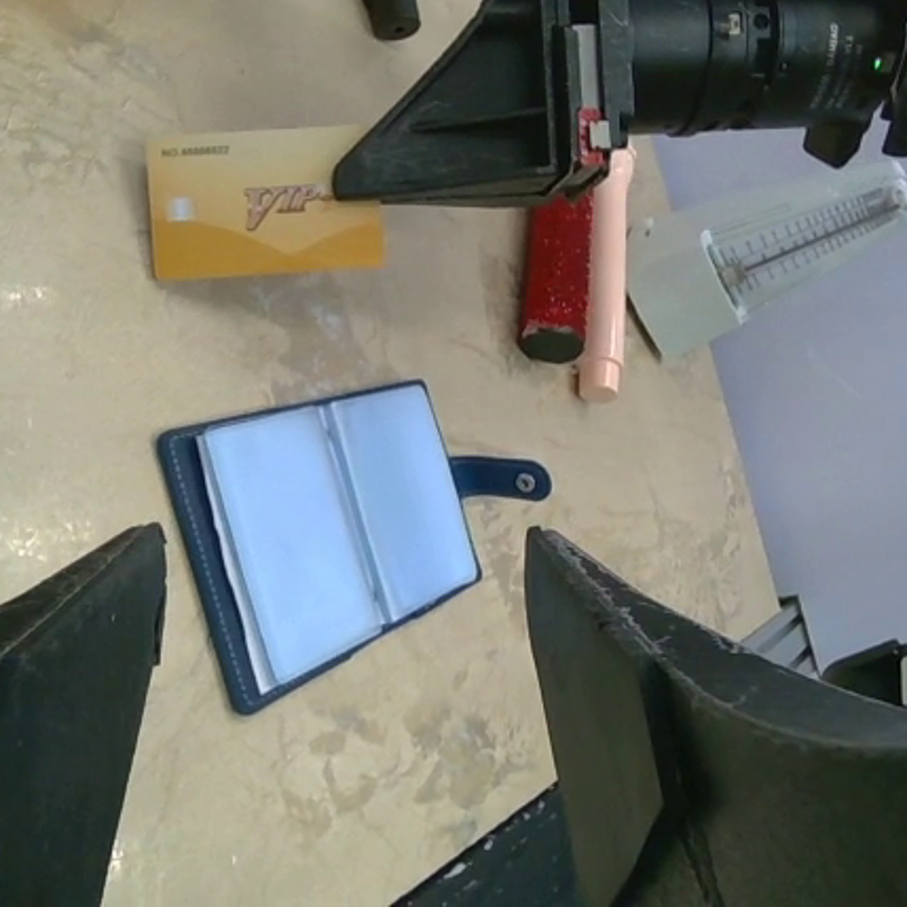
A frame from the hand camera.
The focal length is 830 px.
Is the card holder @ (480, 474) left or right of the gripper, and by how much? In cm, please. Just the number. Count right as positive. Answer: 6
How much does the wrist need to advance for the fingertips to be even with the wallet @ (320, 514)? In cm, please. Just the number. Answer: 11
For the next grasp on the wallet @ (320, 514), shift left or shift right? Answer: left
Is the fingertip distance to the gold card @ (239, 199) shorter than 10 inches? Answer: yes
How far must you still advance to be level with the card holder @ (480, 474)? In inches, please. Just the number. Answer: 6
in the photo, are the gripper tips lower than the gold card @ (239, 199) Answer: yes
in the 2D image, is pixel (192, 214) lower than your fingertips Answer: no
